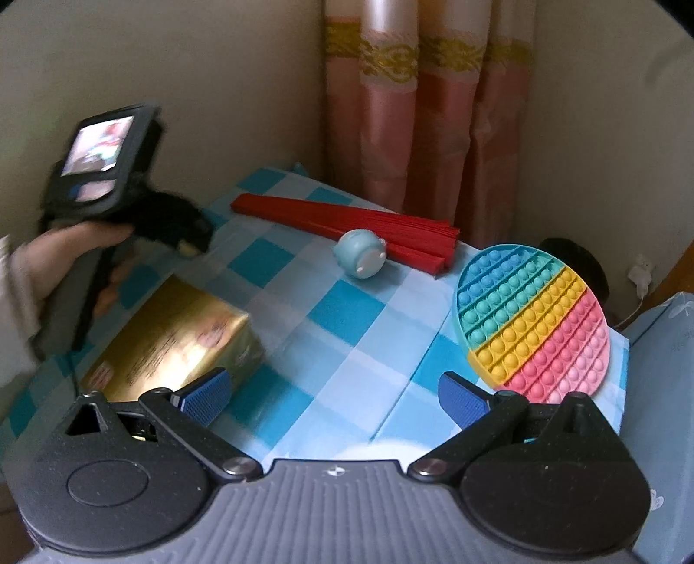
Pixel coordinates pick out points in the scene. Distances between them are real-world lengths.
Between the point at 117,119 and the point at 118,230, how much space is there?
0.267 feet

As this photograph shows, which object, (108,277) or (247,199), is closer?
(108,277)

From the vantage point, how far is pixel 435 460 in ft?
0.208

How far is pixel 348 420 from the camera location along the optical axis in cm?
23.8

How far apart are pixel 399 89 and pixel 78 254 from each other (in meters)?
0.361

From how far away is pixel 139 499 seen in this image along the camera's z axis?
0.044 m

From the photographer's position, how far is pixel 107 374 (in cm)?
19.3

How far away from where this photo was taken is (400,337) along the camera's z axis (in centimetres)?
28.1

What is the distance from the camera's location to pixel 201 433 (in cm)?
7.4

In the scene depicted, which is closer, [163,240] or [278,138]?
[163,240]

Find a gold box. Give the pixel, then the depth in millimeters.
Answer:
(173, 339), 211 millimeters

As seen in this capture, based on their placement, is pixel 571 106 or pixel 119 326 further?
pixel 571 106

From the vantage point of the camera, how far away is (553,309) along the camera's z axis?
0.283 m

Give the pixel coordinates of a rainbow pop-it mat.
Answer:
[533, 321]

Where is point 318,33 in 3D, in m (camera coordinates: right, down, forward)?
(-0.030, -0.401, 0.370)

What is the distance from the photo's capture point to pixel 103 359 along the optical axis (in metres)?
0.200

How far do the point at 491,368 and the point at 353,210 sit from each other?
22.0 centimetres

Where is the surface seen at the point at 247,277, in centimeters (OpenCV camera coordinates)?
(-9.2, -2.0, 32.2)

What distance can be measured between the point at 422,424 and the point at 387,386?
43mm
